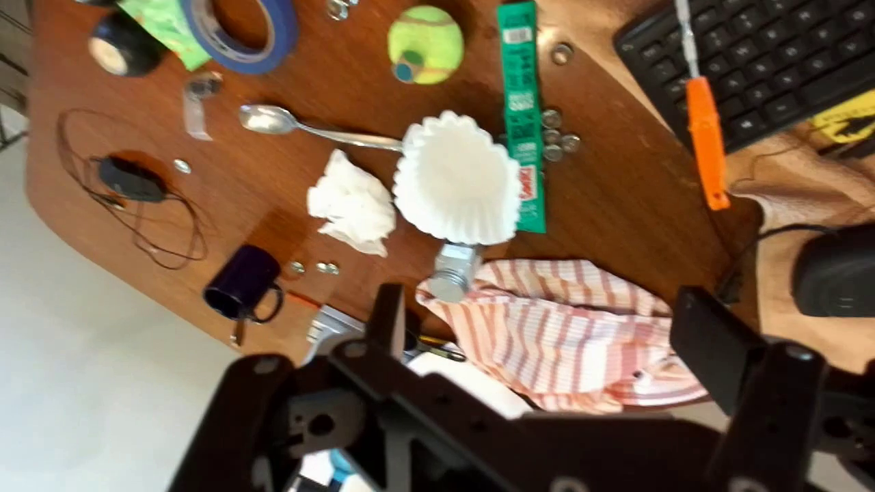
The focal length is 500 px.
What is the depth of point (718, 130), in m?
0.359
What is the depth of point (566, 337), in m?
0.630
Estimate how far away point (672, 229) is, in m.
0.529
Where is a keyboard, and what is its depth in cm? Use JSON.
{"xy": [785, 48], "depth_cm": 34.2}
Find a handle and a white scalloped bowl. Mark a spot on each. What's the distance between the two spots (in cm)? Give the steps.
Handle: at (706, 132), depth ≈ 35.8 cm
White scalloped bowl: at (456, 188), depth ≈ 57.7 cm
Difference in the image plane ≈ 17.2 cm
Depth difference = 57.7 - 35.8 = 21.9 cm
Total distance = sqrt(difference in the image plane^2 + depth difference^2) = sqrt(17.2^2 + 21.9^2) = 27.8 cm
